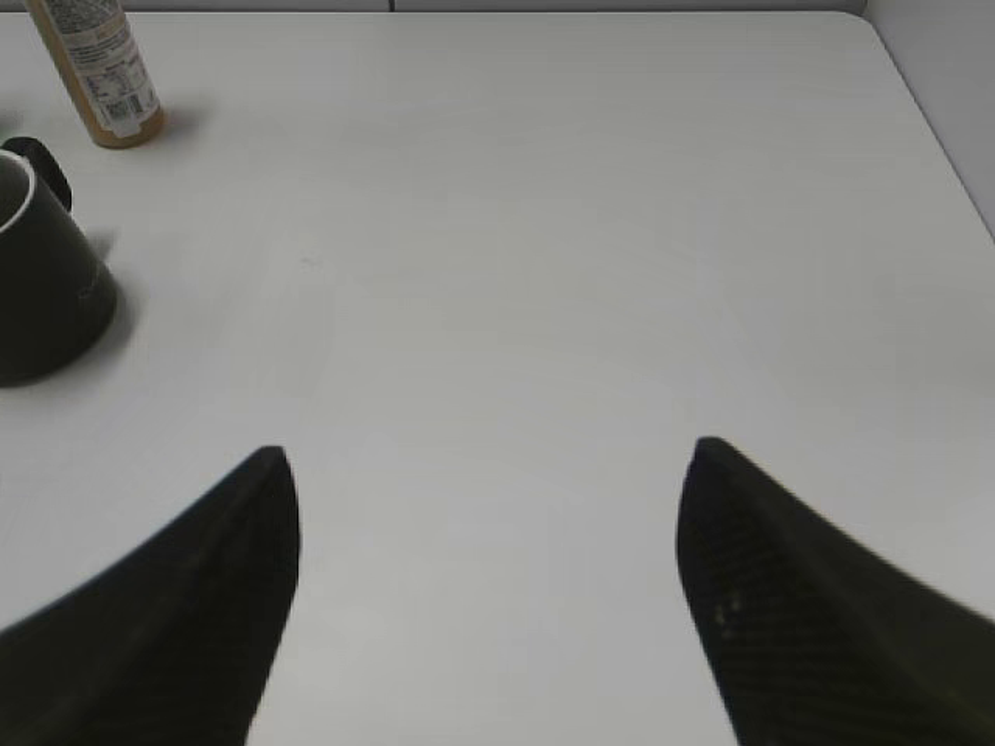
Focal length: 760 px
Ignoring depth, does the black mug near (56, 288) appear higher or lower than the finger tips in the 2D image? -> Higher.
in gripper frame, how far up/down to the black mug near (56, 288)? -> 57 millimeters down.
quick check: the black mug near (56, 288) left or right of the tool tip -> Left.
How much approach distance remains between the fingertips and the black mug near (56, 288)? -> 258 millimeters.
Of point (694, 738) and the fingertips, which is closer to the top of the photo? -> The fingertips.
